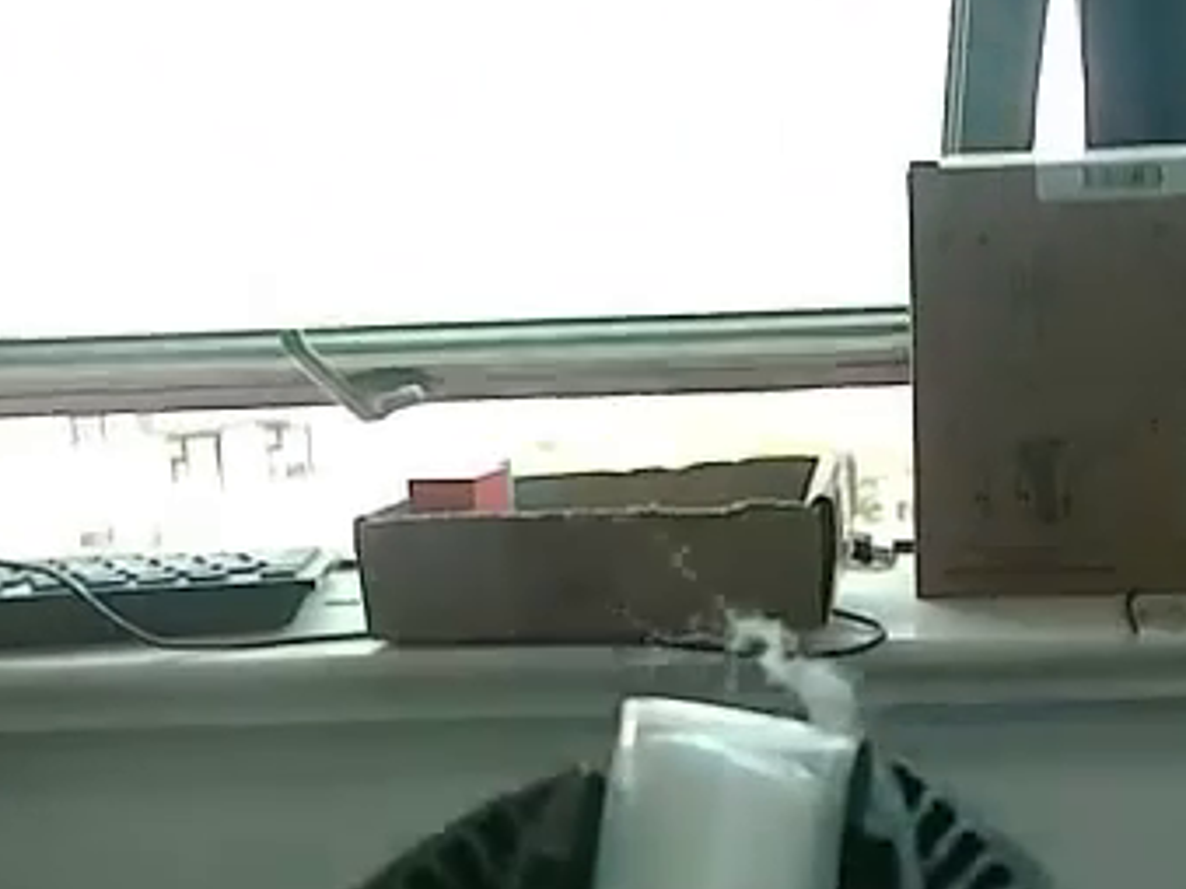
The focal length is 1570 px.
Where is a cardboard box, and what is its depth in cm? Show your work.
Position in the image: (1138, 323)
Edges: (1138, 152), (1147, 589)
Size in pixels = √((1147 - 1138)² + (589 - 152)²) = 437 px
Real size ≈ 17.6 cm
Distance = focal length · real size / size in pixels = 1570 · 17.6 / 437 = 63.2 cm
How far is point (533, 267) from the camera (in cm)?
98.2
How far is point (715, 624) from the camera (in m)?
0.594
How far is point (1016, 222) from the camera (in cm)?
62.7
